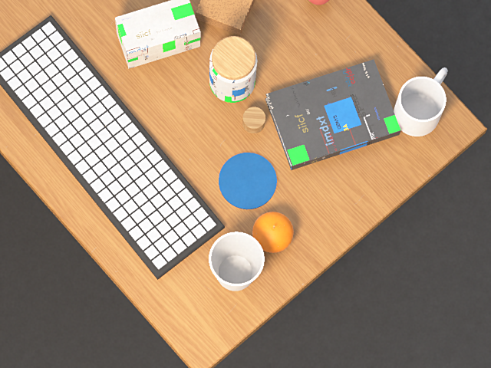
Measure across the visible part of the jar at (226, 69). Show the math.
Physical span ≈ 6.9 cm
Endpoints: (209, 69), (255, 69)
Apparent span = 255 - 209 = 46 px
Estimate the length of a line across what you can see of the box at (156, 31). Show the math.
Physical span ≈ 12.1 cm
Endpoints: (120, 43), (196, 19)
Apparent span = sqrt((196 - 120)^2 + (43 - 19)^2) = 80 px
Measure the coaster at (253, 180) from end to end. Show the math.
Physical span ≈ 8.8 cm
Endpoints: (219, 180), (276, 180)
Apparent span = 276 - 219 = 57 px
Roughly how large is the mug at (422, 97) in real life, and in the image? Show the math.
Physical span ≈ 9.8 cm
Endpoints: (410, 135), (429, 77)
Apparent span = sqrt((429 - 410)^2 + (135 - 77)^2) = 61 px
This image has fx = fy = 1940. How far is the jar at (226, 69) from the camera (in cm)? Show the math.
Depth = focal length * physical span / apparent span = 1940 * 6.9 / 46 = 291.0 cm
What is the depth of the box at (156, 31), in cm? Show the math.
Depth = focal length * physical span / apparent span = 1940 * 12.1 / 80 = 293.4 cm
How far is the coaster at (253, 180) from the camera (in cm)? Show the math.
Depth = focal length * physical span / apparent span = 1940 * 8.8 / 57 = 299.5 cm
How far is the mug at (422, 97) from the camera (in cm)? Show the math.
Depth = focal length * physical span / apparent span = 1940 * 9.8 / 61 = 311.7 cm
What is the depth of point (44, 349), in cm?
351.3
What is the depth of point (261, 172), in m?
2.979
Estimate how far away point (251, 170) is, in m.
2.980
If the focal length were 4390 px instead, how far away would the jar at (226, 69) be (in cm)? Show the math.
Depth = focal length * physical span / apparent span = 4390 * 6.9 / 46 = 658.5 cm
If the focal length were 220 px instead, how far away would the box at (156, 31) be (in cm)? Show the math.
Depth = focal length * physical span / apparent span = 220 * 12.1 / 80 = 33.3 cm
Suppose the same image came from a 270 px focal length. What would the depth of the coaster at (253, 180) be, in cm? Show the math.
Depth = focal length * physical span / apparent span = 270 * 8.8 / 57 = 41.7 cm
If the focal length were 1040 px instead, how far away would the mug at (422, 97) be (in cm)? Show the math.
Depth = focal length * physical span / apparent span = 1040 * 9.8 / 61 = 167.1 cm
